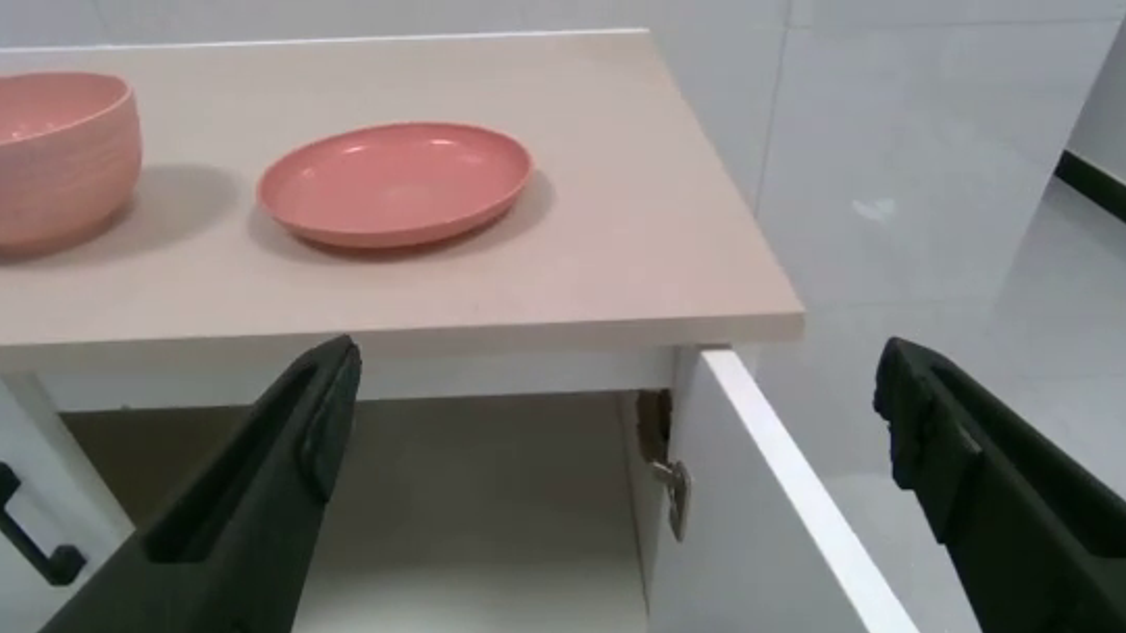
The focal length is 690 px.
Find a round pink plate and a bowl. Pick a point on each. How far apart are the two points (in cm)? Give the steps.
Round pink plate: pixel (392, 186), depth ~ 45.5 cm
Bowl: pixel (26, 178), depth ~ 35.2 cm
Difference across the image ~ 16.4 cm
Depth difference = 45.5 - 35.2 = 10.3 cm
Straight-line distance = sqrt(difference across the image**2 + depth difference**2) = sqrt(16.4**2 + 10.3**2) = 19.4 cm
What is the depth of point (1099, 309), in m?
1.451
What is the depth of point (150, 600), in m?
0.072
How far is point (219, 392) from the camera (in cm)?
35.4
